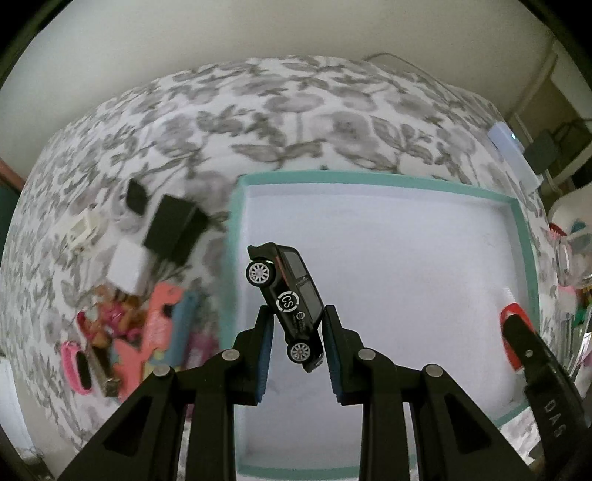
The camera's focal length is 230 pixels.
In the depth comparison of the spot at pixel <332, 97> and the spot at pixel <465, 190>, the closer one is the spot at pixel <465, 190>.
From where the picture was taken, the spot at pixel <423, 302> is about 160 mm away.
Of the spot at pixel <128, 104> and the spot at pixel <268, 400>, the camera is closer to the spot at pixel <268, 400>.
Seen from the camera, the spot at pixel <165, 235> lies at a depth of 163 mm.
Along the camera's viewing axis, the spot at pixel <481, 288> is 159 mm out.
Straight-line distance, the spot at pixel <165, 235> to the spot at pixel <268, 400>: 152 mm.
